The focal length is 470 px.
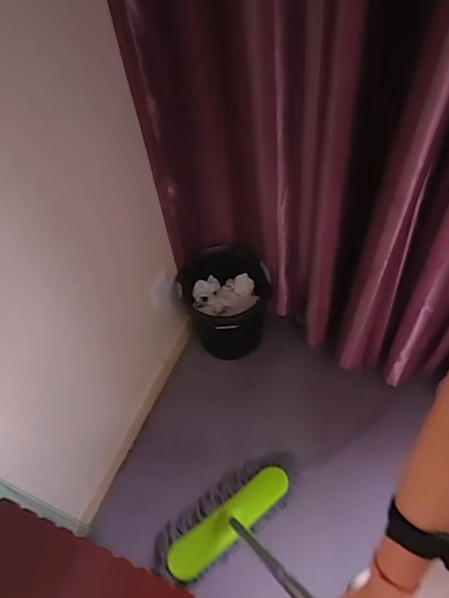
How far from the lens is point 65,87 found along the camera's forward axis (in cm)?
106.9

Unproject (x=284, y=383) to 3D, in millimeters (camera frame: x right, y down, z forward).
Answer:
(205, 287, 1595)

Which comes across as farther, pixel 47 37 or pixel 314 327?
pixel 314 327

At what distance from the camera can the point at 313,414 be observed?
5.252 feet

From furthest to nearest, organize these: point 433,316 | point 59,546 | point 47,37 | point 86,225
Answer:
point 86,225, point 433,316, point 47,37, point 59,546

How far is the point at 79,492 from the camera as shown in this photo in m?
1.46

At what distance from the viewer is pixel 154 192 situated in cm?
127.8

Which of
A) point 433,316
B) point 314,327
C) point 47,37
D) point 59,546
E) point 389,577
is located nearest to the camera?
point 389,577

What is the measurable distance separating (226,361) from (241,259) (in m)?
0.34

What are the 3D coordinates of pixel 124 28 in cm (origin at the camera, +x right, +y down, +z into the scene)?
(-19.0, -51.5, 89.2)

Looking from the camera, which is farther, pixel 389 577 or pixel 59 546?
pixel 59 546

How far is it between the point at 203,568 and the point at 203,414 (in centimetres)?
50.5

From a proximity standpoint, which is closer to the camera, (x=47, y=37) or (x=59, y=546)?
(x=59, y=546)

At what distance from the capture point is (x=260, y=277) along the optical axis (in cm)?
144.5

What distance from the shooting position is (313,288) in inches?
56.72

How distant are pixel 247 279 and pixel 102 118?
0.65 m

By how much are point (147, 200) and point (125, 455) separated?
0.82 metres

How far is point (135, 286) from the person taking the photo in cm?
147.9

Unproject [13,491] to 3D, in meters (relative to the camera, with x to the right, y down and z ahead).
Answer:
(-0.412, 0.376, 0.914)

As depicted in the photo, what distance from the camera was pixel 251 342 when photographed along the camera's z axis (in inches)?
60.88

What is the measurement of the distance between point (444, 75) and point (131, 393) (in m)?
1.25

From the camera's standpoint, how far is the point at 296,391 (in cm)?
159.8

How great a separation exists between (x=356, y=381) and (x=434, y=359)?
0.32 m
